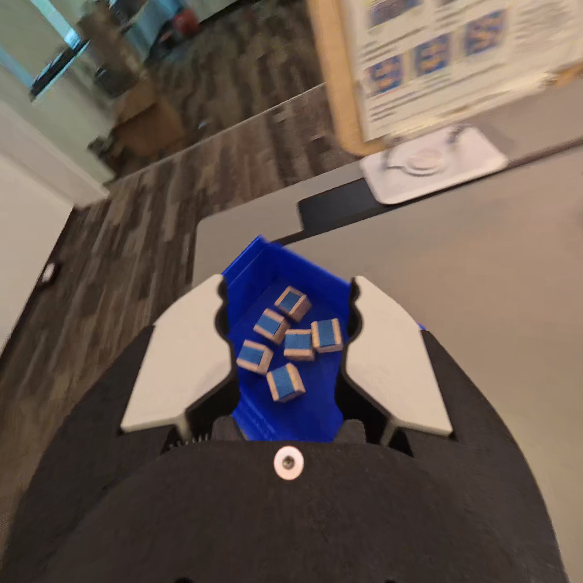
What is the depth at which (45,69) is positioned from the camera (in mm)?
2932

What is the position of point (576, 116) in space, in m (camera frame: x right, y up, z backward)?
(0.516, 0.317, -0.444)

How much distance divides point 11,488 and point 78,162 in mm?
2869

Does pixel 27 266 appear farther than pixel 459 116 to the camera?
Yes

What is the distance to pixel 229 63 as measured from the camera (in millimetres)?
3494

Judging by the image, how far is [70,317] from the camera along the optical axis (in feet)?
6.083

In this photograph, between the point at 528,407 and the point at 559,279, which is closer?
the point at 528,407

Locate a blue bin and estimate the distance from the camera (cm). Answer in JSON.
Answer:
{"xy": [252, 274], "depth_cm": 43.3}

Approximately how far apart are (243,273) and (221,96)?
141.19 inches

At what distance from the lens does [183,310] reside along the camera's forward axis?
0.097 metres

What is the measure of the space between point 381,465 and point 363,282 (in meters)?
0.082

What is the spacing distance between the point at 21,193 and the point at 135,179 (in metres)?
0.947

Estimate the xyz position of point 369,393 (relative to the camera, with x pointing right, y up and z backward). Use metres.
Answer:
(0.022, -0.028, -0.067)

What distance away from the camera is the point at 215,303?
0.101m

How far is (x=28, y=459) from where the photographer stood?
135.9 cm

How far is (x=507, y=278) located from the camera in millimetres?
355

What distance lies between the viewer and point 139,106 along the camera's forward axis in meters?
2.527
